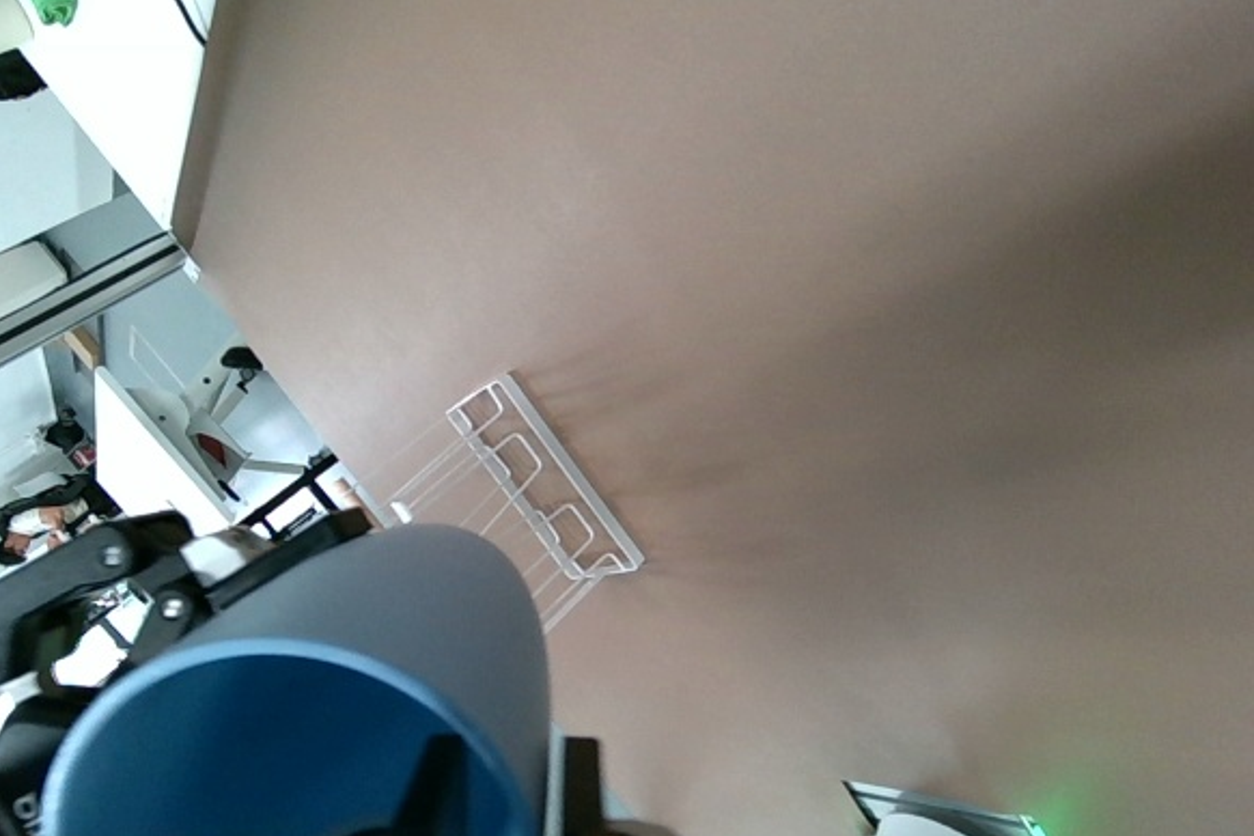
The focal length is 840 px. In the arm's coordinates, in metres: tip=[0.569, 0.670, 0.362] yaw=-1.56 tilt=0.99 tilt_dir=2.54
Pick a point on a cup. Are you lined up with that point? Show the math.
Cup: at (283, 759)
Going straight down, the gripper lands at: (1111, 115)
Offset right in the picture ≈ -0.054 m
Offset up in the picture ≈ -0.027 m
Picture right, in the arm's axes = (cos(yaw), sin(yaw)) = (cos(-1.56), sin(-1.56)) = (0.011, -1.000)
Picture up, in the arm's axes = (-sin(yaw), cos(yaw)) = (1.000, 0.011)
Move = offset right × picture right + offset up × picture up = -0.054 × (0.011, -1.000) + (-0.027) × (1.000, 0.011) = (-0.028, 0.054) m
Target = tip + move = (0.569, 0.670) + (-0.028, 0.054) = (0.541, 0.724) m
Distance to move = √((-0.028)² + 0.054²) = 0.061 m
Lined up (within 0.02 m)? 0.061 ≥ 0.02, so no
